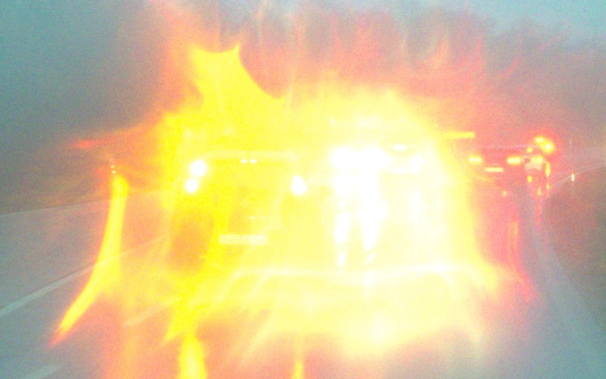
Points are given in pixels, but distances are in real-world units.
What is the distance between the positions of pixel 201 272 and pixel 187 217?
59 centimetres

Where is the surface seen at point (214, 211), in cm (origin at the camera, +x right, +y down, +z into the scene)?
(-92, 23, 2111)

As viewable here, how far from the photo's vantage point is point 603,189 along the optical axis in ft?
182

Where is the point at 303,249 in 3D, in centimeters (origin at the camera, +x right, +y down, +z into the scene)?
(1, 62, 2108)

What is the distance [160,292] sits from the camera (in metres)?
21.1

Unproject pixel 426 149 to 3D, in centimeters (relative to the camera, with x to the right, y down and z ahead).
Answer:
(448, -142, 7248)

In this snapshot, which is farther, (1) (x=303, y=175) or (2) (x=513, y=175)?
(2) (x=513, y=175)

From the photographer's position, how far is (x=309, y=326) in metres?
21.0

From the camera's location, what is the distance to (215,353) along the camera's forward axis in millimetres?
21002

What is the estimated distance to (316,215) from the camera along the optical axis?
21.1 m

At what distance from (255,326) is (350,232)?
1394 mm

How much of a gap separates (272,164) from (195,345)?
81.9 inches

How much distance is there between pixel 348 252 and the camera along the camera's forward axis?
21.1 metres

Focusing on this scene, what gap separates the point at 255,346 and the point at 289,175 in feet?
5.95

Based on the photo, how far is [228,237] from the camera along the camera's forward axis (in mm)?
21037

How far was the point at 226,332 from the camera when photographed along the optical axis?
69.0ft

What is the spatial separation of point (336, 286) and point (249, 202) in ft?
4.12

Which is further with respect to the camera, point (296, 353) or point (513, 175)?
point (513, 175)

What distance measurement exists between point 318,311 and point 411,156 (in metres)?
51.6

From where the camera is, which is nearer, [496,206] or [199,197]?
[199,197]

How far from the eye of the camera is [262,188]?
69.0 feet
